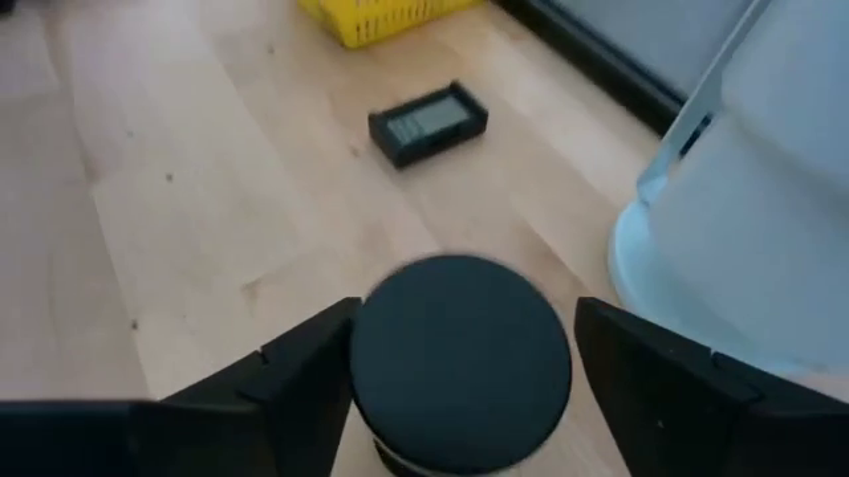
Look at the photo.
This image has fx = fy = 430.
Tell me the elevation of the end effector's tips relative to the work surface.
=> About 87mm
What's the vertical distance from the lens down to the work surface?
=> About 188mm
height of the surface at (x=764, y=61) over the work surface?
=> About 118mm
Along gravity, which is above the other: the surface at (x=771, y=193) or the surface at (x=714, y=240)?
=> The surface at (x=771, y=193)
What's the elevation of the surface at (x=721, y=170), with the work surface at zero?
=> About 88mm
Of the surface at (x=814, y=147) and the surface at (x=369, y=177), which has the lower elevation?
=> The surface at (x=369, y=177)
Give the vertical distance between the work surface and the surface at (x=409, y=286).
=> About 100mm
